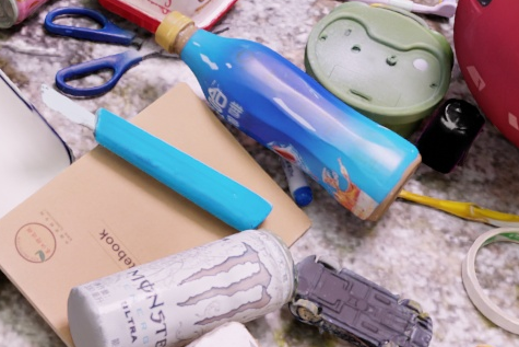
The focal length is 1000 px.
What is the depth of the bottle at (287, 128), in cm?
75.1
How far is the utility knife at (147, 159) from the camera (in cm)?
71.1
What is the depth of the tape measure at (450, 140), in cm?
78.2
